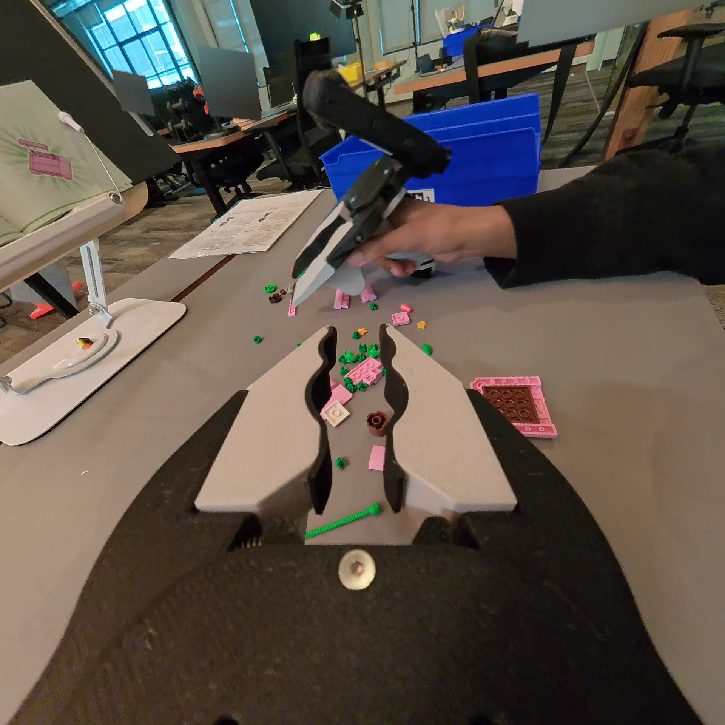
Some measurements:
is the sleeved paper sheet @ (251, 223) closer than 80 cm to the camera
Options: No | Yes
Yes
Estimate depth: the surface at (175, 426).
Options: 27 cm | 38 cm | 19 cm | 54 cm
27 cm
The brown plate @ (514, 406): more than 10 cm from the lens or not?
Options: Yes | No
Yes
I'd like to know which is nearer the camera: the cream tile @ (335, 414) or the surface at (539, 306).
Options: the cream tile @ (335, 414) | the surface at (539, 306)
the cream tile @ (335, 414)
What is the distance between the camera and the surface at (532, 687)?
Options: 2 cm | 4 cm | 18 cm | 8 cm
4 cm
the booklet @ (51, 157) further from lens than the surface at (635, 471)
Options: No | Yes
Yes
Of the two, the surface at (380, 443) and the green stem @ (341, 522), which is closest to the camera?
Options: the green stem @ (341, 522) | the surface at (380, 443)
the green stem @ (341, 522)
